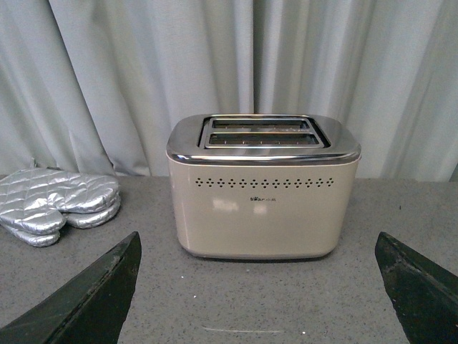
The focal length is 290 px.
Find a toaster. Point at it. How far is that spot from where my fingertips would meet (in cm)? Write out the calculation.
Where the fingertips would meet: at (251, 239), depth ≈ 10.0 cm
Toaster: at (261, 182), depth ≈ 34.9 cm
Forward = object depth - fingertip depth = 34.9 - 10.0 = 24.9 cm
Right of the fingertips ≈ 3.1 cm
Down from the fingertips ≈ -1.4 cm
Straight-line distance = sqrt(forward^2 + right^2 + down^2) = sqrt(24.9^2 + 3.1^2 + (-1.4)^2) = 25.1 cm
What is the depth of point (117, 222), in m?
0.517
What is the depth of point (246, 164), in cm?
33.6
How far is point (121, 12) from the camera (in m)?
0.486
